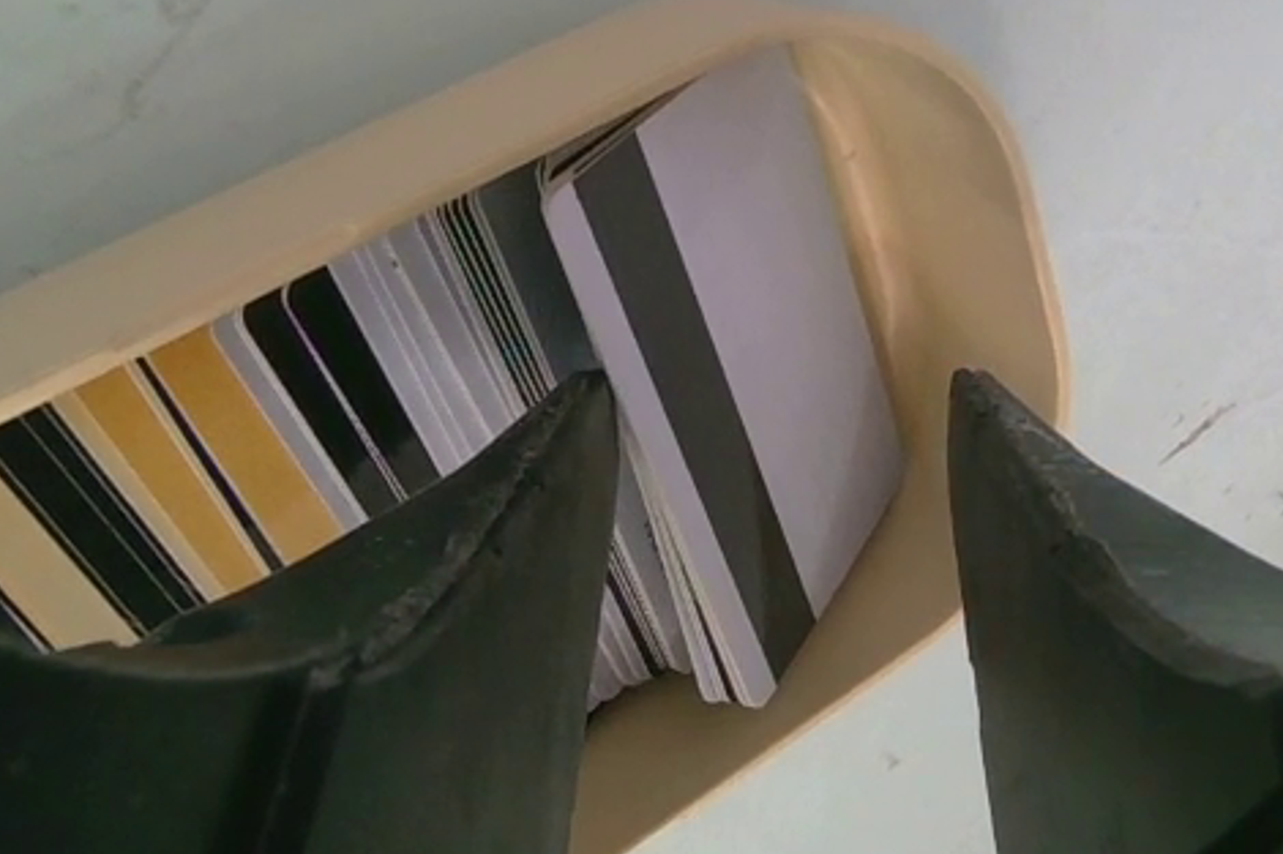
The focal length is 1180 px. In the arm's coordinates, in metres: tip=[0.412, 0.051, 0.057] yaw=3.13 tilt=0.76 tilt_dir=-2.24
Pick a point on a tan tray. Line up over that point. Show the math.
Tan tray: at (943, 236)
Where the gripper would land: (725, 355)
Error right in the image ≈ 0.040 m
Error up in the image ≈ 0.010 m
Image right, in the arm's axes = (cos(yaw), sin(yaw)) = (cos(3.13), sin(3.13)) = (-1.000, 0.012)
Image up, in the arm's axes = (-sin(yaw), cos(yaw)) = (-0.012, -1.000)
Move = error right × image right + error up × image up = 0.040 × (-1.000, 0.012) + 0.010 × (-0.012, -1.000) = (-0.040, -0.010) m
Target = tip + move = (0.412, 0.051) + (-0.040, -0.010) = (0.372, 0.041) m
Distance to move = √((-0.040)² + (-0.010)²) = 0.041 m
Lined up to begin with (within 0.02 m)? 0.041 ≥ 0.02, so no
